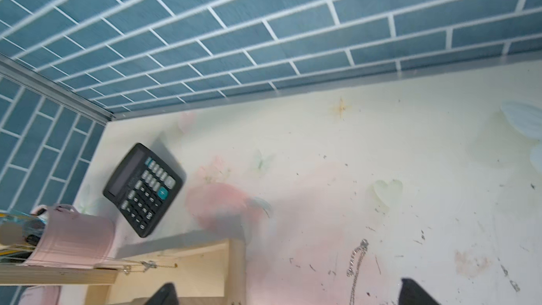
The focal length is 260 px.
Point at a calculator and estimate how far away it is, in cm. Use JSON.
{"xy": [143, 186], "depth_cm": 50.5}
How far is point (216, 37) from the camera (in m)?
0.41
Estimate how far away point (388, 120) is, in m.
0.36
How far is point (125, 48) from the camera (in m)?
0.47
